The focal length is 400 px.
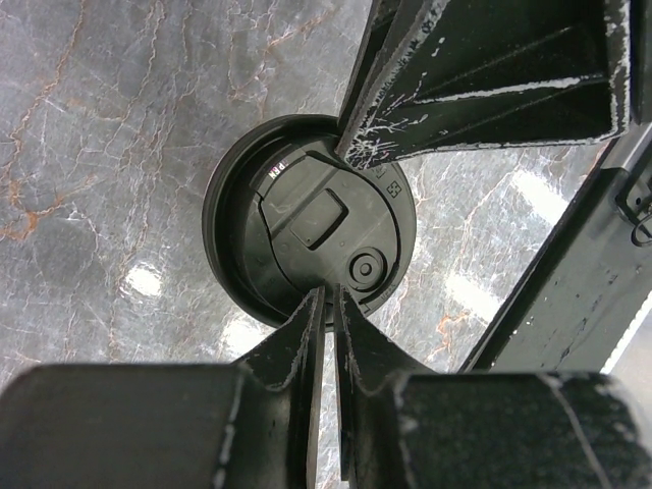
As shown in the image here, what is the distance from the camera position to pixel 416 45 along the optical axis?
0.084 meters

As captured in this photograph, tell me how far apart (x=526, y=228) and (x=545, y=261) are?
39 mm

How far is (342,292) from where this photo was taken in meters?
0.136

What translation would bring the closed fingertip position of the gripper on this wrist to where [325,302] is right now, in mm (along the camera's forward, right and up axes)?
(1, -1, -2)

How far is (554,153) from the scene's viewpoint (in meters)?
0.314

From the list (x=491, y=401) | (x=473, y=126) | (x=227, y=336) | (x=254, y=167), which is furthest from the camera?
(x=227, y=336)

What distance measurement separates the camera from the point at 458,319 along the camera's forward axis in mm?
310

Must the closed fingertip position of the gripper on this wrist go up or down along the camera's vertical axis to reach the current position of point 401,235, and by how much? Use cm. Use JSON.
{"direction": "up", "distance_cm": 2.3}

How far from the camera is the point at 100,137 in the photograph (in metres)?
0.211

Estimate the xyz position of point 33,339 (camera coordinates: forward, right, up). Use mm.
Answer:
(216, -164, -51)

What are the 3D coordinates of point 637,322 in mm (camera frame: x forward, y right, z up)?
(377, 292, -73)

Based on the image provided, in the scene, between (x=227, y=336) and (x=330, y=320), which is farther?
(x=227, y=336)

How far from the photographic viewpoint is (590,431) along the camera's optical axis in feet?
0.100

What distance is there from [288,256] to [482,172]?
20.6 centimetres

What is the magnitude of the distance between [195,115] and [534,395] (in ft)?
0.757

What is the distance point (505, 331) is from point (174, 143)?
11.28 inches

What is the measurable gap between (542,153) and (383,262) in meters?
0.224

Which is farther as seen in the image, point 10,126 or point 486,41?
point 10,126

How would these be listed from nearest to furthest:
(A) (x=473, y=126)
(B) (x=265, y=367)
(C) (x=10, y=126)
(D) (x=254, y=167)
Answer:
(B) (x=265, y=367)
(A) (x=473, y=126)
(D) (x=254, y=167)
(C) (x=10, y=126)

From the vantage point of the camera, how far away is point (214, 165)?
0.762ft

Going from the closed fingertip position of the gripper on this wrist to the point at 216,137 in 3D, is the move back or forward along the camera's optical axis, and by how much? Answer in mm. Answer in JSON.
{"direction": "forward", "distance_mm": 81}

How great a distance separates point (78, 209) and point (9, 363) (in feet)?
0.301

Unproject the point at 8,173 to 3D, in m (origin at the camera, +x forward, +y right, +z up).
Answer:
(0.200, -0.164, 0.037)

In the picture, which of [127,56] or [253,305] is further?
[127,56]

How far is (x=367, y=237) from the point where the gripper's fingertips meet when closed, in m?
0.027

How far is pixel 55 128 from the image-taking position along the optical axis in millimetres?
204

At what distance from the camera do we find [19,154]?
20.1cm
